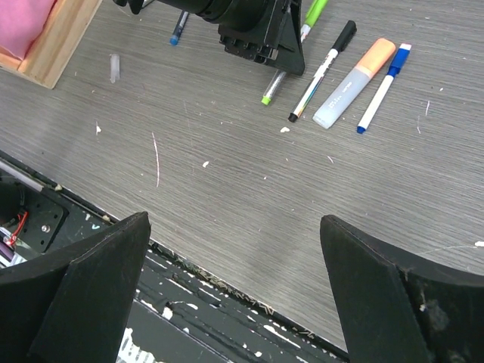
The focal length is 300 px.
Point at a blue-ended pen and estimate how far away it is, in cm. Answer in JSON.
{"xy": [401, 57], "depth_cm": 32.0}
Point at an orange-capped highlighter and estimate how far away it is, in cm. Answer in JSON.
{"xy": [380, 52], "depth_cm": 32.3}
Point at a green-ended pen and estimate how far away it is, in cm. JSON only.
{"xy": [277, 79], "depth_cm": 36.0}
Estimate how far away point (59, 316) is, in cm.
7.6
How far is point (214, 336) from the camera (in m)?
0.326
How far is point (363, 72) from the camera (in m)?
0.325
